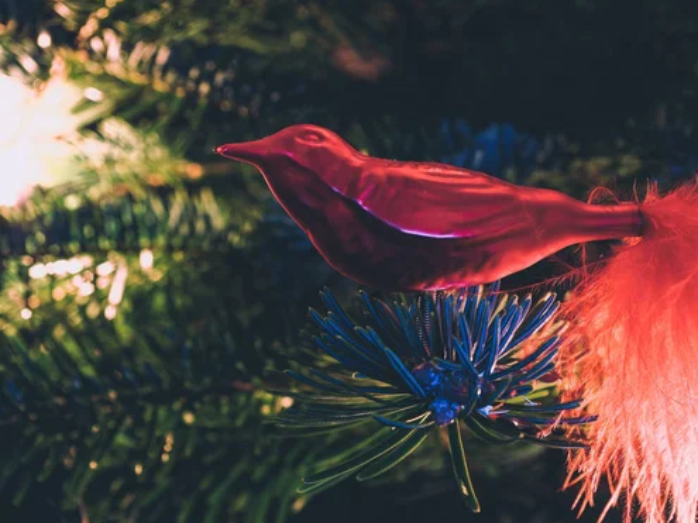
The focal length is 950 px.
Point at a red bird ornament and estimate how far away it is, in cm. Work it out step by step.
Pixel: (420, 214)
Edges: (217, 151), (636, 231)
Apparent size = √((636 − 217)² + (231 − 151)²) = 427 px
Physical size ≈ 9.0 cm
Depth = focal length × physical size ÷ apparent size = 950 × 9.0 ÷ 427 = 20.0 cm
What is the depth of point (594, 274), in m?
0.222
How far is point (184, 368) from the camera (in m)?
0.277
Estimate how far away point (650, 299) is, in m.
0.207
